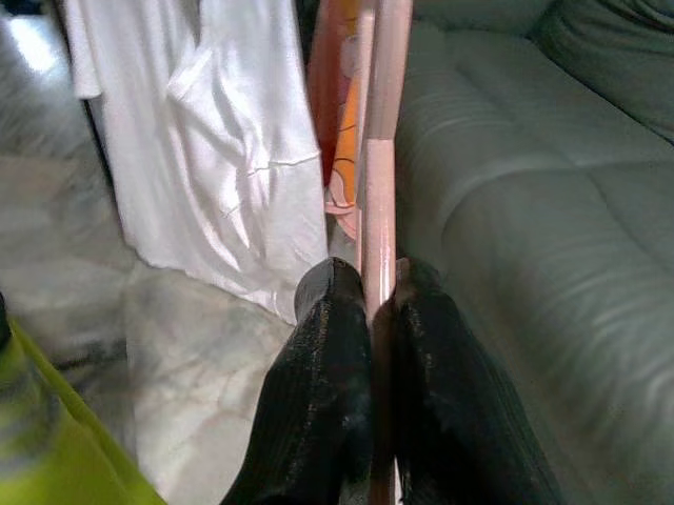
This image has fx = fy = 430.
What's the z-distance of the spot at pixel (606,295) from the camera? Round it. Spell it out. Fifty-five centimetres.
What's the camera's distance to the spot at pixel (172,405)? Round it. Spell it out. Eighty-three centimetres.
What's the camera's distance to the spot at pixel (166,26)? Round it. Spell it out. Fifty-seven centimetres.
What's the distance to the spot at pixel (612,55) from the camera position? Round it. Spell it out. Ninety-one centimetres.
Range to the spot at pixel (131,34)? Round it. Spell it out. Sixty-one centimetres.
